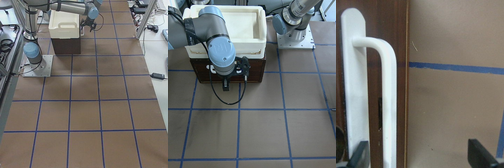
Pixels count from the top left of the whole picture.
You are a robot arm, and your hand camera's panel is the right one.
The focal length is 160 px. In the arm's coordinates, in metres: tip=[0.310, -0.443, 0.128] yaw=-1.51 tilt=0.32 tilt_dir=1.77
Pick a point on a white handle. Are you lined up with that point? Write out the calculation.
White handle: pixel (388, 105)
Going straight down, the gripper lands at: (436, 107)
Gap right in the image: about -0.014 m
Gap up in the image: about 0.047 m
Image right, in the arm's axes = (cos(yaw), sin(yaw)) = (cos(-1.51), sin(-1.51)) = (0.061, -0.998)
Image up, in the arm's axes = (-sin(yaw), cos(yaw)) = (0.998, 0.061)
Move = gap right * image right + gap up * image up = -0.014 * (0.061, -0.998) + 0.047 * (0.998, 0.061) = (0.046, 0.017) m
Target = tip + move = (0.310, -0.443) + (0.046, 0.017) = (0.356, -0.426) m
Distance to move = sqrt(0.046^2 + 0.017^2) = 0.049 m
Lined up (within 0.02 m)? 0.049 >= 0.02, so no
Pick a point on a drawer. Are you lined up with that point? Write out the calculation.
Drawer: pixel (397, 34)
Going straight down, the gripper lands at: (436, 107)
Gap right in the image: about -0.048 m
Gap up in the image: about 0.118 m
Image right, in the arm's axes = (cos(yaw), sin(yaw)) = (cos(-1.51), sin(-1.51)) = (0.061, -0.998)
Image up, in the arm's axes = (-sin(yaw), cos(yaw)) = (0.998, 0.061)
Move = gap right * image right + gap up * image up = -0.048 * (0.061, -0.998) + 0.118 * (0.998, 0.061) = (0.115, 0.055) m
Target = tip + move = (0.310, -0.443) + (0.115, 0.055) = (0.425, -0.388) m
Distance to move = sqrt(0.115^2 + 0.055^2) = 0.127 m
Lined up (within 0.02 m)? 0.127 >= 0.02, so no
